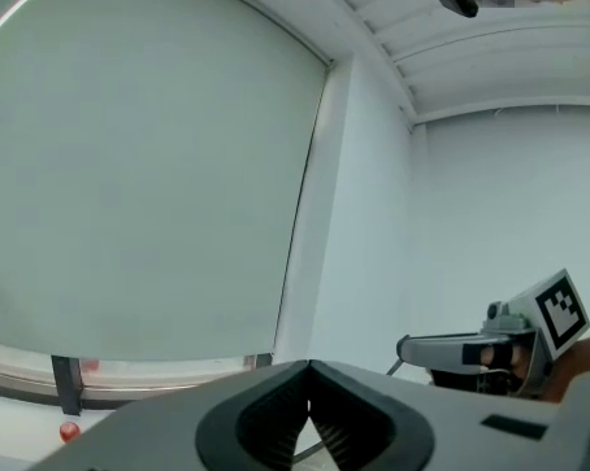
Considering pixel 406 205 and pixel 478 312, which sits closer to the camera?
pixel 478 312

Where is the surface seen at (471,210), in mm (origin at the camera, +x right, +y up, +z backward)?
(1347, 241, -1204)

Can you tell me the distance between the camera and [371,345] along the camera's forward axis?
1.043m

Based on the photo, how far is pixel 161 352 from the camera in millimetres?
566

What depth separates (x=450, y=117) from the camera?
1.467 meters

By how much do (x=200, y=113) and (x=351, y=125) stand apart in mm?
743

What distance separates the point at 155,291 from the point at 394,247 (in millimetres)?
1351

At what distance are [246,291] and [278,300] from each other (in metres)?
0.182

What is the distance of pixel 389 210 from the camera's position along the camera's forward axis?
4.030 ft

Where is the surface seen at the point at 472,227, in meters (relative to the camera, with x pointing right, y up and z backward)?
(1.330, 0.106, -1.170)

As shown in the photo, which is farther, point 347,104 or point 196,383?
point 347,104

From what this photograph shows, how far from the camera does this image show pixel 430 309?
4.040ft

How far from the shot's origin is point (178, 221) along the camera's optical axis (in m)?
0.661

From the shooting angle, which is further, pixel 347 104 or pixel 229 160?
pixel 347 104

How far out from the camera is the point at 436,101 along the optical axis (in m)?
1.462

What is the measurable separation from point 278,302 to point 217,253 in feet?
1.241

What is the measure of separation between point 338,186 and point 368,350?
980 mm

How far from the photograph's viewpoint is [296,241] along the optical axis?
0.973m

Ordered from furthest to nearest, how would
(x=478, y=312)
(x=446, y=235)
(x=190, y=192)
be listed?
(x=446, y=235), (x=478, y=312), (x=190, y=192)

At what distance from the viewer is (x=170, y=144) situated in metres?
0.646

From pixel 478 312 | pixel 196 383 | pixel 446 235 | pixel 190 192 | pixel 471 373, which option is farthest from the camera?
pixel 446 235

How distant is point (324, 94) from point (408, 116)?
1.009 metres

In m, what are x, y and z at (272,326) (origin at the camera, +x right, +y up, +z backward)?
(-0.114, -0.434, -0.876)
